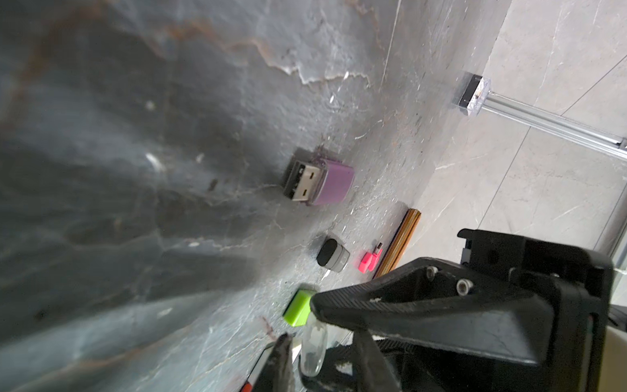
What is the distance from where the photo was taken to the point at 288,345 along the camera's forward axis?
90 millimetres

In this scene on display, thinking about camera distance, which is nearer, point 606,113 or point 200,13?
point 200,13

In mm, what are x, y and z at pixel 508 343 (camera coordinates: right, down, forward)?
(66, 47, 89)

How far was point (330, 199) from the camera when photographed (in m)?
0.115

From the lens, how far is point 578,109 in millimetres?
669

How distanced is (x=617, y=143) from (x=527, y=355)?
0.941m

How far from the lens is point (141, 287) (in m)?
0.060

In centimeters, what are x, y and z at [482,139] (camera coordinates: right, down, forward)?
(52.2, -16.4, 81.4)

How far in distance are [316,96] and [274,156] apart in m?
0.022

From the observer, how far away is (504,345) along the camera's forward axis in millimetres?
89

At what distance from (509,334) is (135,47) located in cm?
12.2

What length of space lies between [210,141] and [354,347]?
7.4 centimetres

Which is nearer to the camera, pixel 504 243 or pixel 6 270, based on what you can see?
pixel 6 270

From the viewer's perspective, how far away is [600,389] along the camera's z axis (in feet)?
0.297

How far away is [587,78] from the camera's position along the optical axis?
22.87 inches

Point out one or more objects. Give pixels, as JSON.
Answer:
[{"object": "small clear cap", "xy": [312, 352]}]

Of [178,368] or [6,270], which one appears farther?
[178,368]

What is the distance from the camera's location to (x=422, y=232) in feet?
2.711
